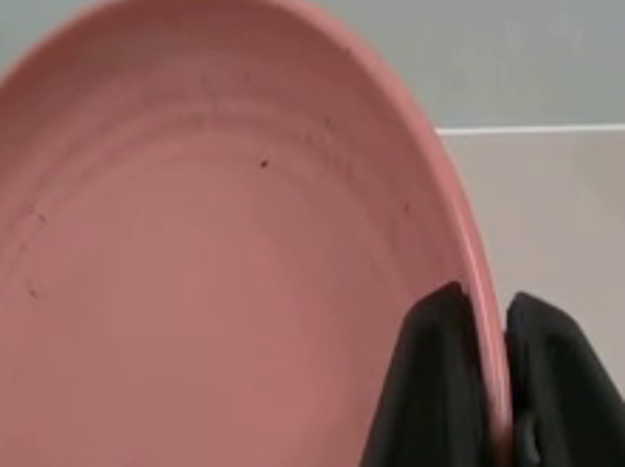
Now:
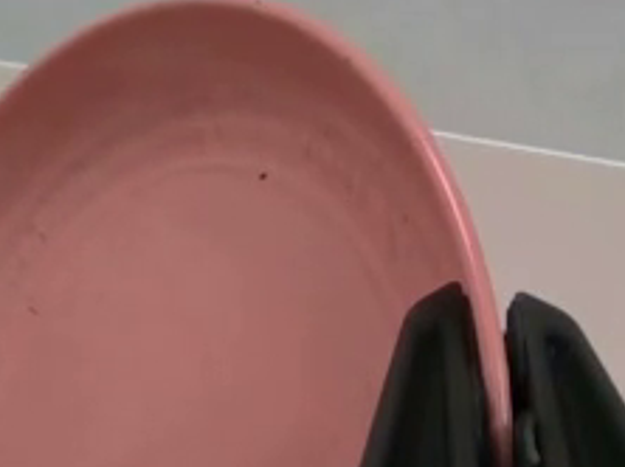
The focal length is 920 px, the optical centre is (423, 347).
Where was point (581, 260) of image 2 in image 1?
hidden
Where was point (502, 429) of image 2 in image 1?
on the gripper
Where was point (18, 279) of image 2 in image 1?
moved
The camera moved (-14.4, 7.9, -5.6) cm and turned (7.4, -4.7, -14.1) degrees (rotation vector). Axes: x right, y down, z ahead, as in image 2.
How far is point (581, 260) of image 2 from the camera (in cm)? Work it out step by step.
Match in image 1: hidden, so can't triangulate
Estimated depth ≈ 66.6 cm
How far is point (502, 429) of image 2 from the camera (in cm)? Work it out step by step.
Match in image 1: it moves with the camera, so can't triangulate
Estimated depth ≈ 10.0 cm
